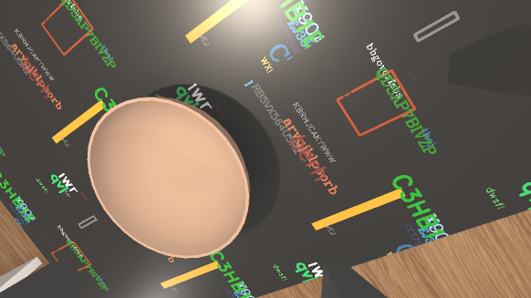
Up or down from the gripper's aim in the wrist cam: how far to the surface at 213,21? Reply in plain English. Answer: The TCP, moving up or down in the tool frame to center on the surface at 213,21, needs to go 2.5 inches up.
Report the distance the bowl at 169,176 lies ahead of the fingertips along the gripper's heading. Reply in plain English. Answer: The approach-axis offset between the TCP and the bowl at 169,176 is 12.2 inches.
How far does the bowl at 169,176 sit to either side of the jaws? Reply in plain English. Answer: Lining my fingers up with the bowl at 169,176 takes a sideways move of 2.5 inches to the left.
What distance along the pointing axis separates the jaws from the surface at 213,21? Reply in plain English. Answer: The forward offset of the surface at 213,21 from the gripper's fingertips along the gripper's axis is 11.0 inches.
